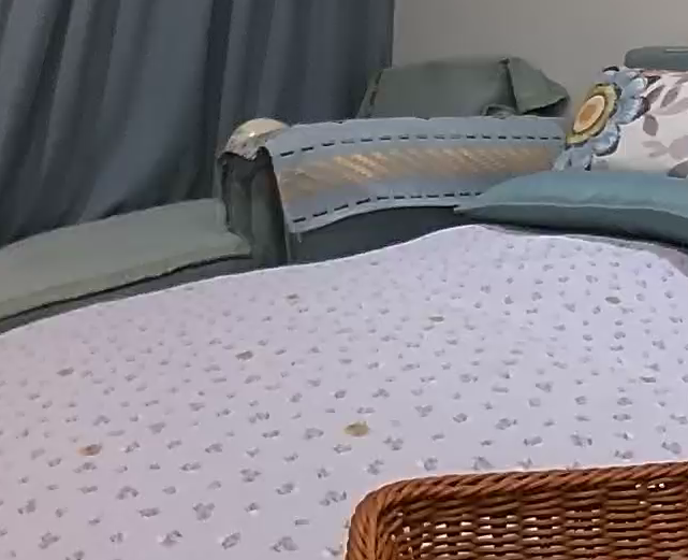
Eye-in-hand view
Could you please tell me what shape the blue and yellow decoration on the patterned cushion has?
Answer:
It is shaped like a flower with rounded petals around a circular center.
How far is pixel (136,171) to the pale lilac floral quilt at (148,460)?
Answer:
That's roughly 74.9 in.
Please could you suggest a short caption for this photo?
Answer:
Patterned fabric and wicker basket by a sofa
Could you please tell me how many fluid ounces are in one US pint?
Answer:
There are 16 US fluid ounces in one US pint.
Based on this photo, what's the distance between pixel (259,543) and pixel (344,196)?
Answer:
About 35.1 in apart.
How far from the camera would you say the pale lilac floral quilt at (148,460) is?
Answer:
19.3 in, roughly.
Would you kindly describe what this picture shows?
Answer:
A pale fabric with a small printed pattern is spread out in front of a grey-green sofa with cushions, with a brown wicker basket in the lower right corner and dark curtains behind.
